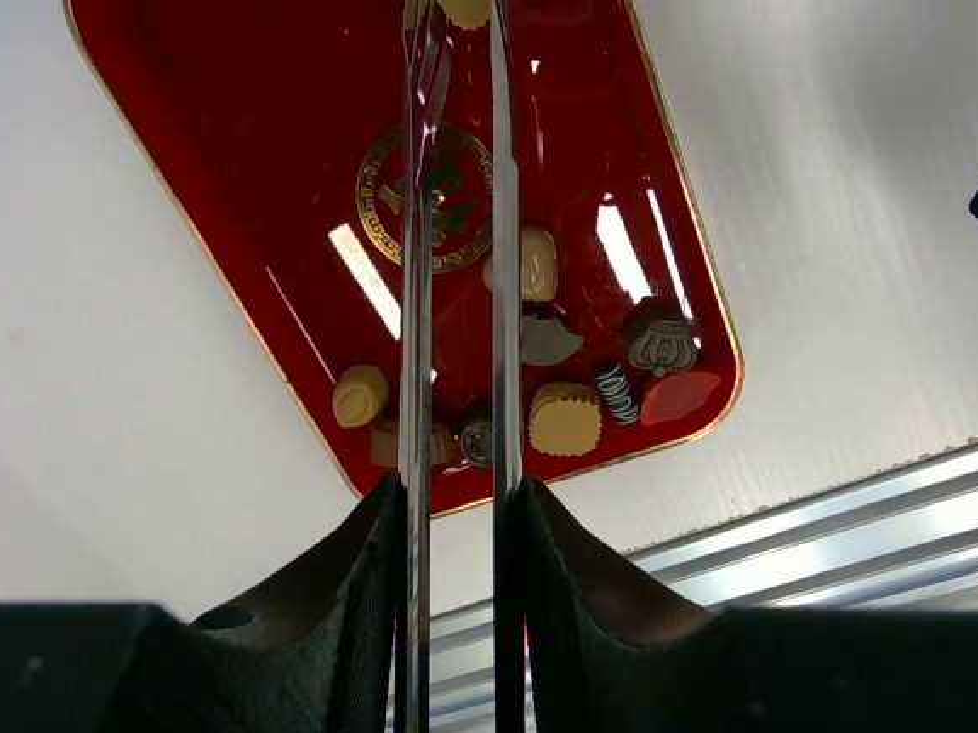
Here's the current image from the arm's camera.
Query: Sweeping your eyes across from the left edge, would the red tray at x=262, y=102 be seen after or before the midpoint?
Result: before
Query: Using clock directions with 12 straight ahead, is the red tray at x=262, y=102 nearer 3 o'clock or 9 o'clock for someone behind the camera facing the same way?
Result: 9 o'clock
